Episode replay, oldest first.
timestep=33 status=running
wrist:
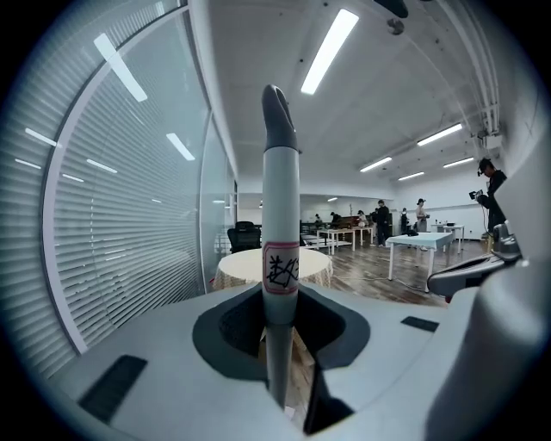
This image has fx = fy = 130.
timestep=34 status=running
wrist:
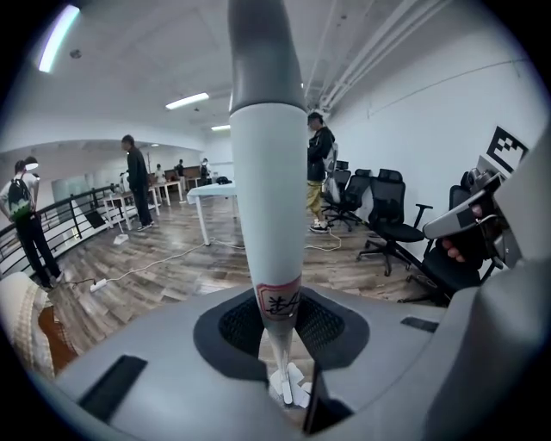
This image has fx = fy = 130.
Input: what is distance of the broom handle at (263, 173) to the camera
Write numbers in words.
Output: five centimetres
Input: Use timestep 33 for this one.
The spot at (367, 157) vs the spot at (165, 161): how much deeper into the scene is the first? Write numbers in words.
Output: three hundred fifty-eight centimetres
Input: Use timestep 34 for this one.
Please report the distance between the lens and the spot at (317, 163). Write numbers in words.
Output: one hundred fifty-seven centimetres
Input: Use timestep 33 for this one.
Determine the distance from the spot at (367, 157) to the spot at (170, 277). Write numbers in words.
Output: six hundred fourteen centimetres
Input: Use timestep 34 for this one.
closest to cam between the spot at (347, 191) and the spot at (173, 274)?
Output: the spot at (173, 274)
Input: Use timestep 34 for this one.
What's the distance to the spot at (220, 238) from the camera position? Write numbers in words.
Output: one hundred seventy-eight centimetres
